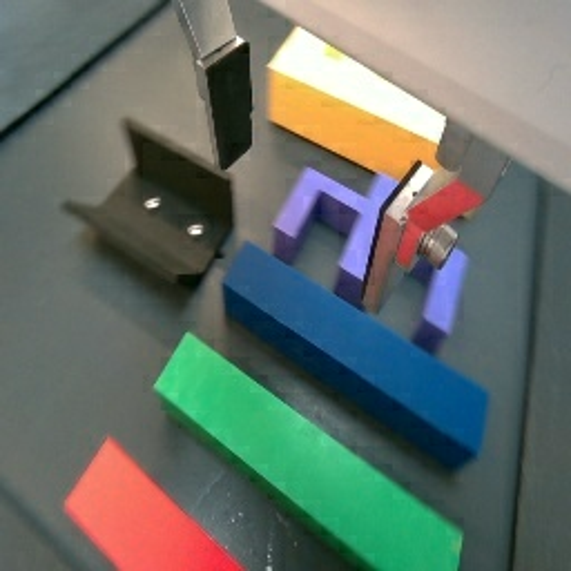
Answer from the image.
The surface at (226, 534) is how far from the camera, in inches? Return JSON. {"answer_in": 9.0}
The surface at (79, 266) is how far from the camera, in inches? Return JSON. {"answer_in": 12.2}
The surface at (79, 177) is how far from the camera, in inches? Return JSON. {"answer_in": 14.0}
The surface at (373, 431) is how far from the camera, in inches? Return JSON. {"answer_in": 10.3}
